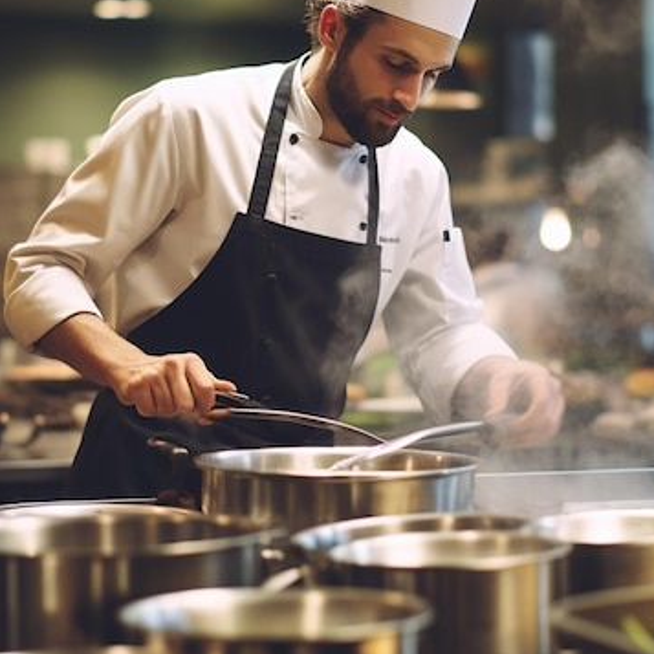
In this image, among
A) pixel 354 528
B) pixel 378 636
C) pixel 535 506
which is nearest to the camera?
pixel 378 636

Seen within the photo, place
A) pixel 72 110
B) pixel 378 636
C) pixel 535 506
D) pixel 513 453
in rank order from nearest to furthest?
pixel 378 636 → pixel 535 506 → pixel 513 453 → pixel 72 110

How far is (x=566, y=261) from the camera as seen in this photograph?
8215 mm

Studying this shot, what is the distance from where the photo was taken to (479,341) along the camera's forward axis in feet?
10.1

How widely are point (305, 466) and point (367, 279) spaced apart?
2.95 ft

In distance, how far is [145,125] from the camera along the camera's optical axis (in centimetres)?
294

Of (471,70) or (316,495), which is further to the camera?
(471,70)

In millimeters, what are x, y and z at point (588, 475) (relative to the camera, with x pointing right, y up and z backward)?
(431, -244, -2838)

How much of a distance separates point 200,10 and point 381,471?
689 centimetres

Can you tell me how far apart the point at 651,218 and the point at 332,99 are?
5799 mm

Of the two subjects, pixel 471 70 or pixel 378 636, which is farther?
pixel 471 70

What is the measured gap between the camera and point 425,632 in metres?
1.55

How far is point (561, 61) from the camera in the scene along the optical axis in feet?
30.6

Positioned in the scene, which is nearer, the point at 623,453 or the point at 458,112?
the point at 623,453

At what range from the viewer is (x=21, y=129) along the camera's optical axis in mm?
8564

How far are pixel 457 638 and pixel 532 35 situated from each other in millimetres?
8182

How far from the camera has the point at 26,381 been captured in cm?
622

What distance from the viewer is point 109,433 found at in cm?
284

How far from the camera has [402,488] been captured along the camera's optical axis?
6.01 feet

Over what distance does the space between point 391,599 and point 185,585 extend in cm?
20

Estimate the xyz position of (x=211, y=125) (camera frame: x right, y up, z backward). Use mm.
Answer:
(-200, 349, -2973)

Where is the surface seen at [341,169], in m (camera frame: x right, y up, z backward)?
(0.03, 0.28, -3.03)

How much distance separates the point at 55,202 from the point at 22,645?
4.75ft
